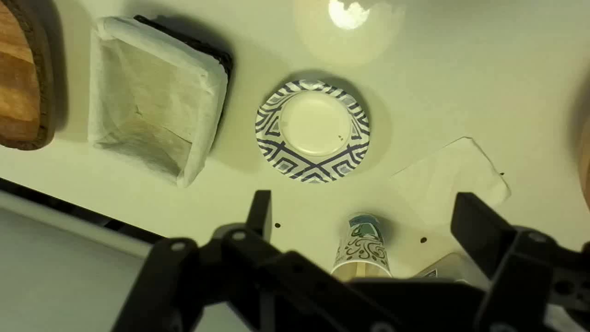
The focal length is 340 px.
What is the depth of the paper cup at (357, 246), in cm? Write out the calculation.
True size ≈ 7.1 cm
Opposite edges: (338, 248), (386, 244)
Size in pixels = √((386 - 338)² + (248 - 244)²) = 48 px
Depth = focal length · true size / size in pixels = 340 · 7.1 / 48 = 50.3 cm
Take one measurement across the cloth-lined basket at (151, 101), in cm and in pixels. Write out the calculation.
True size ≈ 16.0 cm
Opposite edges: (90, 70), (218, 126)
Size in pixels = √((218 - 90)² + (126 - 70)²) = 140 px
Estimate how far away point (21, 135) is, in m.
0.522
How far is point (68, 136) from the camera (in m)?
0.576
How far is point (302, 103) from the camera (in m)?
0.454
